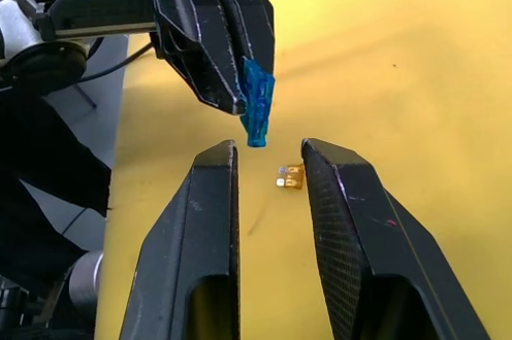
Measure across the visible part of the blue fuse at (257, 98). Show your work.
True size ≈ 2.2 cm
Endpoints: (255, 147), (259, 66)
Apparent size = √((259 - 255)² + (147 - 66)²) = 81 px
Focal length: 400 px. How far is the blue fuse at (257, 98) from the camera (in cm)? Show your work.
Depth = focal length · true size / apparent size = 400 · 2.2 / 81 = 10.9 cm
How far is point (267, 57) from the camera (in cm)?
10.8
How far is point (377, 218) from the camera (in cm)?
6.6
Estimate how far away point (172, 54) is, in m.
0.14
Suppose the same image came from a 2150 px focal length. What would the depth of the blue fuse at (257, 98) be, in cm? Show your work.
Depth = focal length · true size / apparent size = 2150 · 2.2 / 81 = 58.4 cm
